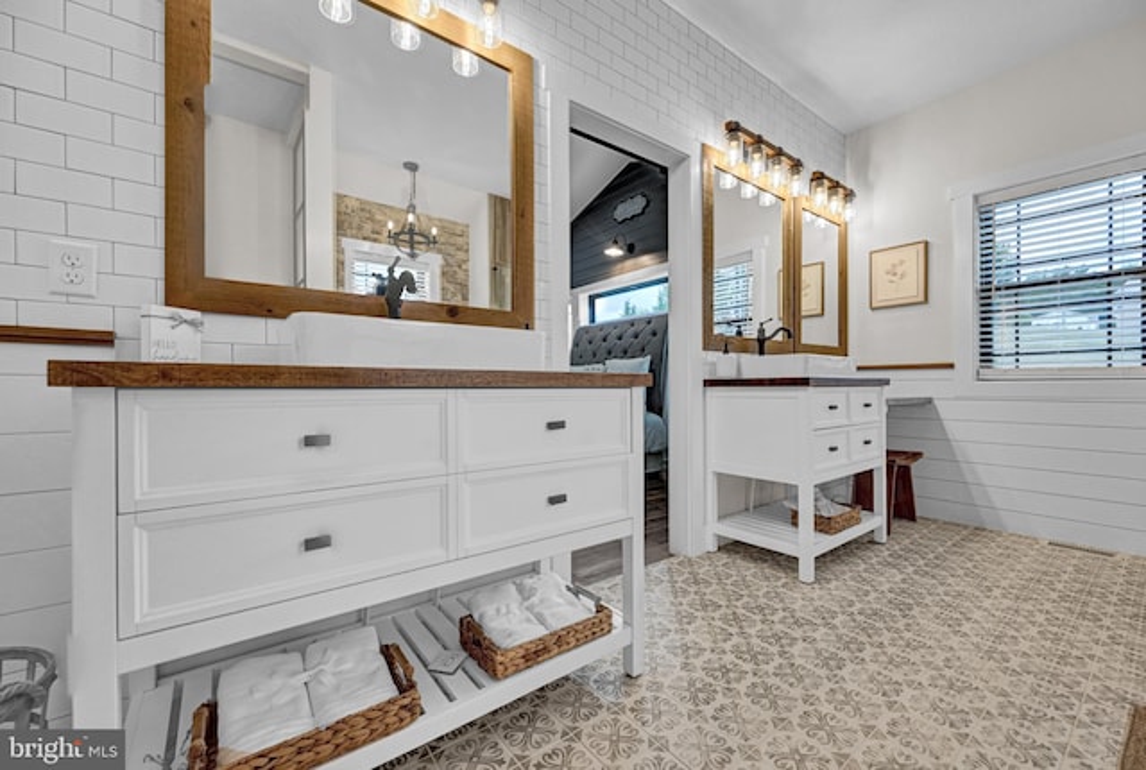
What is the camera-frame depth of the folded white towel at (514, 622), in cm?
135.1
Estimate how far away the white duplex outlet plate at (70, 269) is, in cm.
114.5
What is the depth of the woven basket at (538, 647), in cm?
131.7
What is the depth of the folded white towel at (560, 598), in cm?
148.6
